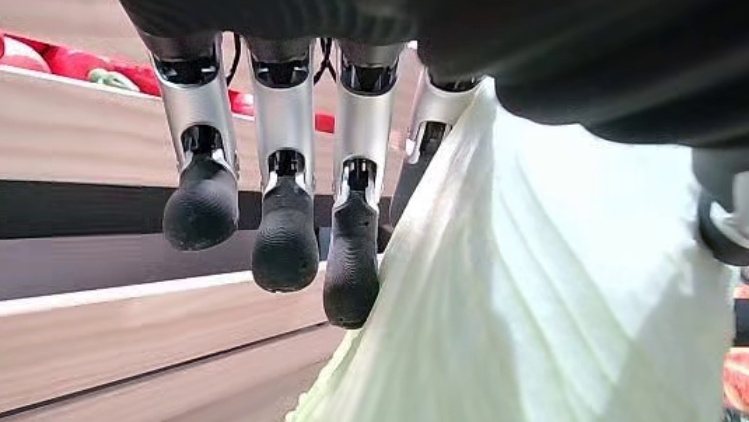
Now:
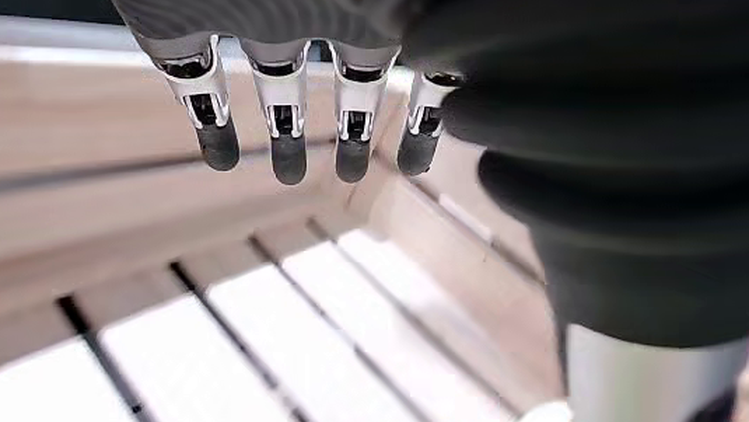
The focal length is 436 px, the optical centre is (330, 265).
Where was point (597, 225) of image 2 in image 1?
on the gripper
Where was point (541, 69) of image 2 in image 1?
on the gripper
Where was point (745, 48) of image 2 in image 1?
on the gripper
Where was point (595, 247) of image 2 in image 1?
on the gripper
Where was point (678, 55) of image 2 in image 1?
on the gripper
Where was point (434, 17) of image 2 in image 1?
on the gripper
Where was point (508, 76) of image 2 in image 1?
on the gripper
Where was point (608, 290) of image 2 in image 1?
on the gripper
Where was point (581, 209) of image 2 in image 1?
on the gripper
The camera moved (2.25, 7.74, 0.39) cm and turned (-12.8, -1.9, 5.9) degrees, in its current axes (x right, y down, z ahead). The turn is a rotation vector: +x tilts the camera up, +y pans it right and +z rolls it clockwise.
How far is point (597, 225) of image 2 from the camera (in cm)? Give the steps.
In image 1: it moves with the camera, so can't triangulate
Estimated depth ≈ 6.3 cm
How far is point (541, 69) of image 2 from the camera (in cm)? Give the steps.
In image 1: it moves with the camera, so can't triangulate
Estimated depth ≈ 5.7 cm
